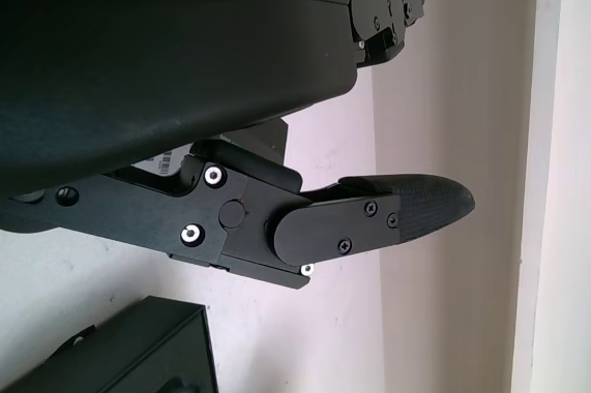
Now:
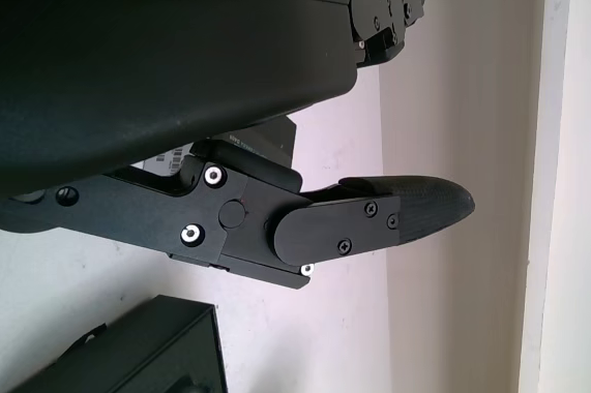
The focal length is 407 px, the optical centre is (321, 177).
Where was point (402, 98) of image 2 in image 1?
[395, 98]
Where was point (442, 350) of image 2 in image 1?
[435, 349]
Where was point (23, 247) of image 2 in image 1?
[9, 248]
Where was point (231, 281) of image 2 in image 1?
[223, 282]
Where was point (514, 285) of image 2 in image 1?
[507, 285]
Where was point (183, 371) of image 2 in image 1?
[173, 373]
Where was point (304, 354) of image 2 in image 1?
[297, 354]
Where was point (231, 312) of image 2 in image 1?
[222, 313]
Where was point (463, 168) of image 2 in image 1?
[455, 167]
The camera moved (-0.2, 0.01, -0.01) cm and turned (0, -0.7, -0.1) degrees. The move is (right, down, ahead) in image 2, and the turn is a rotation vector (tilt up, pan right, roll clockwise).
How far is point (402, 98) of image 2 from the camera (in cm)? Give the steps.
Match in image 1: (395, 98)
Lens distortion: small
Without the rotation = (395, 98) rotated by (0, 0.7, 0.1) degrees = (400, 98)
Disparity in x = 400 - 402 = -2 px, too small to triangulate
Depth by eye ≈ 45.8 cm
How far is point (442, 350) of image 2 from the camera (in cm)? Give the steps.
Match in image 1: (435, 349)
Lens distortion: small
Without the rotation = (435, 349) rotated by (0, 0.7, 0.1) degrees = (440, 350)
Disparity in x = 440 - 442 = -2 px, too small to triangulate
Depth by eye ≈ 51.4 cm
